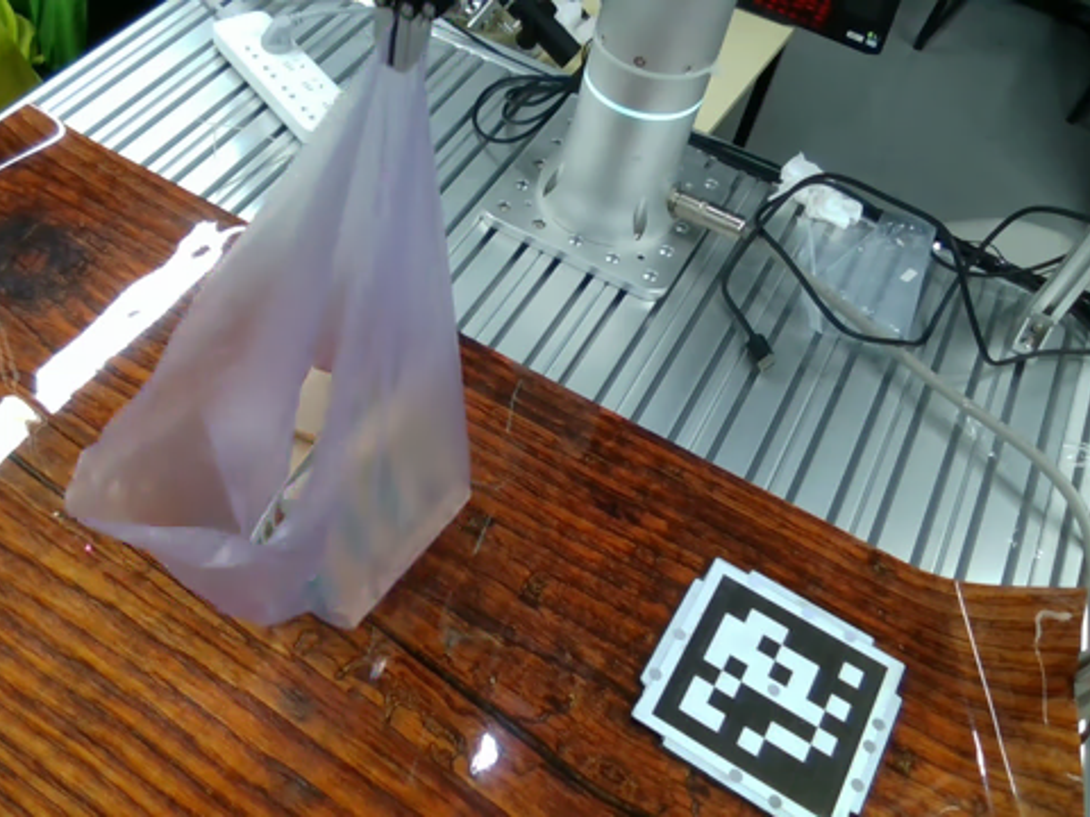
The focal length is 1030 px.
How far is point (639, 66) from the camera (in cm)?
97.6
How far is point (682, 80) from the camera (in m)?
0.984
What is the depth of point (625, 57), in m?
0.977
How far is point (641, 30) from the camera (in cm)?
95.1
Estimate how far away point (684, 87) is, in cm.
99.2
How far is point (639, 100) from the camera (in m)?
1.002
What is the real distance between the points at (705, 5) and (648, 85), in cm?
9.1
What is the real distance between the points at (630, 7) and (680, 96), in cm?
10.1
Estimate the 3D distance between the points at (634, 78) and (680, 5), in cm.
8.3
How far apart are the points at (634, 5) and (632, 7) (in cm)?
0.3
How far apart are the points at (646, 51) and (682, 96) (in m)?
0.065
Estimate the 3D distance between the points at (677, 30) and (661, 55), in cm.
2.8
